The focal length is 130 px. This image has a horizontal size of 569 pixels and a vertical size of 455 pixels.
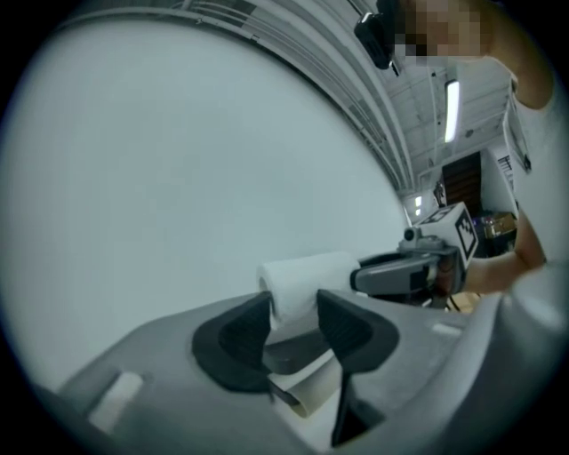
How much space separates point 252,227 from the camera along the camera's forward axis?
0.648 ft

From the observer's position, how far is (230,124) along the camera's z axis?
0.227m

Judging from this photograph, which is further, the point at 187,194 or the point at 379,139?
the point at 379,139

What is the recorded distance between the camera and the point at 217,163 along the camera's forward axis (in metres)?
0.188

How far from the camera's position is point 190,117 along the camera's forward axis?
175 millimetres

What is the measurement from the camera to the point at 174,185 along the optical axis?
5.61 inches

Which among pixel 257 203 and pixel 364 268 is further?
pixel 257 203

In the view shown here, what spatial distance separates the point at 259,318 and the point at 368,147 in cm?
211.4

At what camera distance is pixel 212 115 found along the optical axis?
0.675 ft

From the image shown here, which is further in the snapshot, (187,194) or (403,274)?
(187,194)

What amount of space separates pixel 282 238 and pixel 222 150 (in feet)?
0.602

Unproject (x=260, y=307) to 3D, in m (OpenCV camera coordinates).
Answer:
(-0.020, 0.065, 0.094)

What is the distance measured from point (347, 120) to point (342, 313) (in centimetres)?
180.3

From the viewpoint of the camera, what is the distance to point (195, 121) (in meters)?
0.179

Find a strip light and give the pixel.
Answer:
(452, 101)

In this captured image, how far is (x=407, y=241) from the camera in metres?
0.159

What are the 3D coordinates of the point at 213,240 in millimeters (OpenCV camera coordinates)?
(-93, 19, 159)

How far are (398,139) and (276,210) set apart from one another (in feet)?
7.399
